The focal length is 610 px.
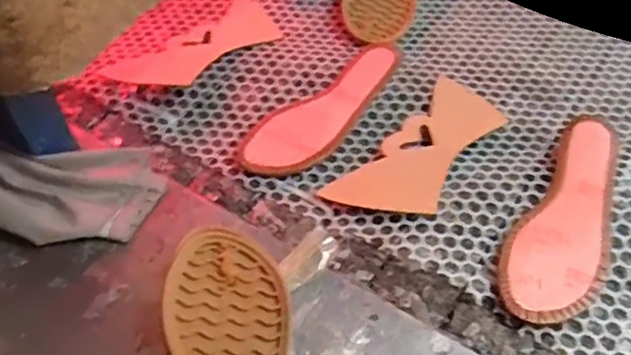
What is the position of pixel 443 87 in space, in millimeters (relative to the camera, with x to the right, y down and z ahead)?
(136, -95, 648)

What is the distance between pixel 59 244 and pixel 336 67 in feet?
1.123

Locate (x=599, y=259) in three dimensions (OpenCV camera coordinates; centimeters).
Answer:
(23.3, 6.7, 50.1)

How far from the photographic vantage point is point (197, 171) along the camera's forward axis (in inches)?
22.96

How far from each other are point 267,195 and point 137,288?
150mm

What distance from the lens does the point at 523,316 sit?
472 mm

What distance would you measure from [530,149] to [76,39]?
419 millimetres

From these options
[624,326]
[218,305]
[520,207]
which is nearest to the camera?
[218,305]

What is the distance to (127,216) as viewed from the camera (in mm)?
504

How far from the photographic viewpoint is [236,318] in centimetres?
41.9

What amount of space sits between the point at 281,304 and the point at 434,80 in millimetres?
345

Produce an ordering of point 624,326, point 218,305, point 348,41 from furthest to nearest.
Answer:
point 348,41, point 624,326, point 218,305

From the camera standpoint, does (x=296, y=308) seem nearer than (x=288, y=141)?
Yes

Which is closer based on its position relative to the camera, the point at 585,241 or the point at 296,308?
the point at 296,308

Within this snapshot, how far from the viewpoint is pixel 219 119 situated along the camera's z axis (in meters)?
0.627

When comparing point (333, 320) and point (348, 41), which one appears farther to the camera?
point (348, 41)

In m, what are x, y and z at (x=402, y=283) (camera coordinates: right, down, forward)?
(0.072, 0.088, 0.504)

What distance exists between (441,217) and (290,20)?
33.7 cm

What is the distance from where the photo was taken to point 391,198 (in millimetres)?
550

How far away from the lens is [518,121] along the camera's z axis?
2.075 feet

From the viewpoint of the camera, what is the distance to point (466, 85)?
668mm

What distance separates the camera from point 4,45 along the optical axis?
0.424 meters

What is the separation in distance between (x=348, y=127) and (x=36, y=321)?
327 millimetres
